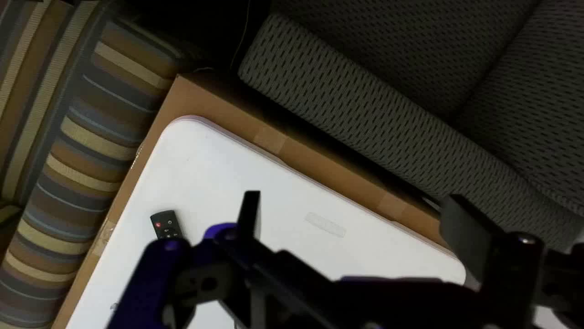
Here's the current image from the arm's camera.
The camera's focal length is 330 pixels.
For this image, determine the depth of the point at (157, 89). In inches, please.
21.2 in
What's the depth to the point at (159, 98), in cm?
54.5 cm
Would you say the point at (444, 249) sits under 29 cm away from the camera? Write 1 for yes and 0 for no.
0
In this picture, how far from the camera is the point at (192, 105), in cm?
52.4 cm
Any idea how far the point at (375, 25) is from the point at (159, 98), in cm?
42.2 cm
